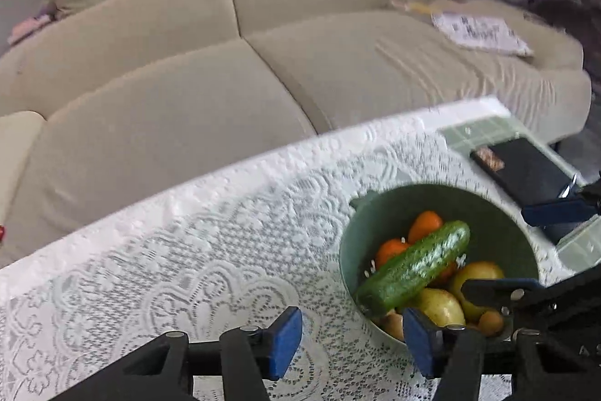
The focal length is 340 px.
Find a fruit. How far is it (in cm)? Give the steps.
Pixel: (427, 221)
Edge pixels: (408, 234), (438, 215)
Apparent span = √((438 - 408)² + (234 - 215)²) = 36 px
Real span ≈ 3.9 cm
Depth = focal length × real span / apparent span = 340 × 3.9 / 36 = 36.8 cm
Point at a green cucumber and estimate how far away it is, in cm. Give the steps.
Pixel: (412, 270)
Edge pixels: (401, 253), (428, 284)
Apparent span = √((428 - 401)² + (284 - 253)²) = 41 px
Real span ≈ 3.6 cm
Depth = focal length × real span / apparent span = 340 × 3.6 / 41 = 29.9 cm
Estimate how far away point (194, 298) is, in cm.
36.2
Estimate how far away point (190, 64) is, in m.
0.775
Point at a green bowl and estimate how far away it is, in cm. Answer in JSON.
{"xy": [386, 214], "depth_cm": 36.7}
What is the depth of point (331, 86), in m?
0.669
